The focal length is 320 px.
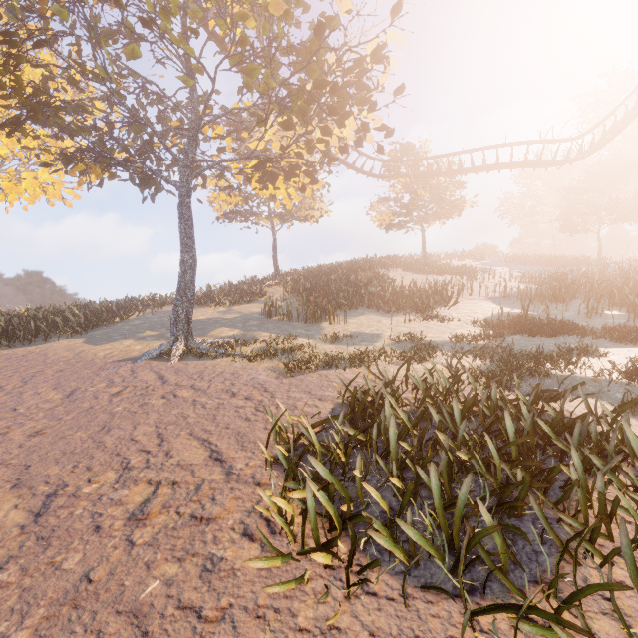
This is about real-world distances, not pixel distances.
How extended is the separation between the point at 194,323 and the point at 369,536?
52.5ft

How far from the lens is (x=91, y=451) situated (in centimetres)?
514

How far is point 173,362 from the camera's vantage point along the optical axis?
34.3 feet

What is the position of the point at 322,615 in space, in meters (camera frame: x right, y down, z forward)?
(0.03, 2.36, 2.54)

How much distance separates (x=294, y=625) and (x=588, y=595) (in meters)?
2.26

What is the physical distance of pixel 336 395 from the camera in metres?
7.38

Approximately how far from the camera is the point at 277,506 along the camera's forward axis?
3275 millimetres

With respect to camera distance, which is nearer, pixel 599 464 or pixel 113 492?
pixel 599 464

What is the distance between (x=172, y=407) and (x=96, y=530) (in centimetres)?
354

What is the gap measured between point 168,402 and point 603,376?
35.3 feet

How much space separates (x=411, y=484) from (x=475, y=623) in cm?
105

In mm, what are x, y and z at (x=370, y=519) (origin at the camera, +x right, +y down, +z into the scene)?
(457, 1788, 2840)

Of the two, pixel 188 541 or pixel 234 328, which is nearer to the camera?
pixel 188 541

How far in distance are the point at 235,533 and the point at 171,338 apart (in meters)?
9.63

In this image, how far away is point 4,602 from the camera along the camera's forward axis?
8.79 ft

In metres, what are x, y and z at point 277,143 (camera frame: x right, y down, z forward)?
(-1.71, -7.28, 13.20)

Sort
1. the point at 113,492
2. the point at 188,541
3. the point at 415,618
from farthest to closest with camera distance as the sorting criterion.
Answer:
the point at 113,492
the point at 188,541
the point at 415,618

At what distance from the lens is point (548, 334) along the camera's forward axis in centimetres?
1240

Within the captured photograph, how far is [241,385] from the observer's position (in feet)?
26.9

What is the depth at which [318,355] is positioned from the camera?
33.7ft

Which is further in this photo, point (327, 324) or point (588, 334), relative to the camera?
point (327, 324)

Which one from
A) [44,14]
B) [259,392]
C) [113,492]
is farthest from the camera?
[44,14]

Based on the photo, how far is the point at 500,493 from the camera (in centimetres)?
397
